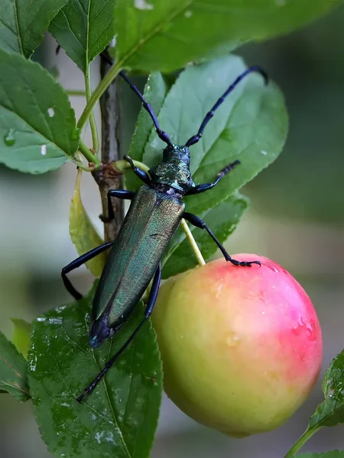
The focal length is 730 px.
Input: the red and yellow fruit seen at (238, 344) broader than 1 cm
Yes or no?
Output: Yes
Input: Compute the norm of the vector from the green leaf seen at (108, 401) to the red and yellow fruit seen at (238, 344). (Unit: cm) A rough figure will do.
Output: 2 cm
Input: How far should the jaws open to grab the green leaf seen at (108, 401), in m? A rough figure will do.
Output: 0.02 m
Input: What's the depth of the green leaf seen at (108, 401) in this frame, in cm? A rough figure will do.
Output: 10 cm
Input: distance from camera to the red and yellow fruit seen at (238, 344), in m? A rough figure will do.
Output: 0.10 m
